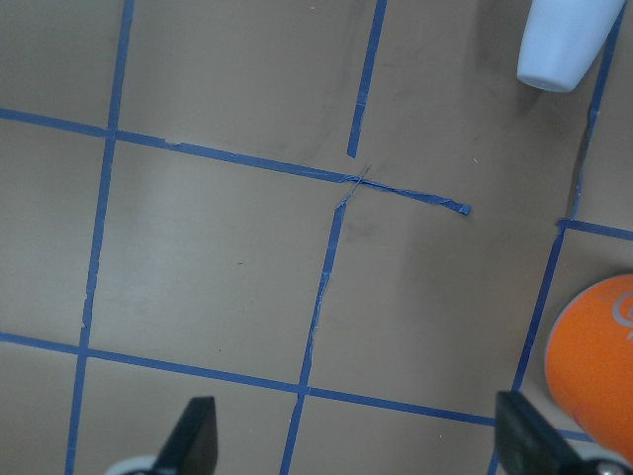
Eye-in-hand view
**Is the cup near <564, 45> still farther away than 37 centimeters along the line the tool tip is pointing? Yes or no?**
No

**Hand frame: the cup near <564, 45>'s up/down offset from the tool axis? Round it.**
Up: 21 centimeters

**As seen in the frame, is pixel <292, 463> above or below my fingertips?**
Below

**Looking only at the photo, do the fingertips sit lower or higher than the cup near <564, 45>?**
Lower

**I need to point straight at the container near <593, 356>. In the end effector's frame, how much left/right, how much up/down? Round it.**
Right: 24 centimeters; down: 8 centimeters

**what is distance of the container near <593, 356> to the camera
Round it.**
42 centimeters

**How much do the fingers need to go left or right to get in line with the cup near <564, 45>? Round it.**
Right: 21 centimeters

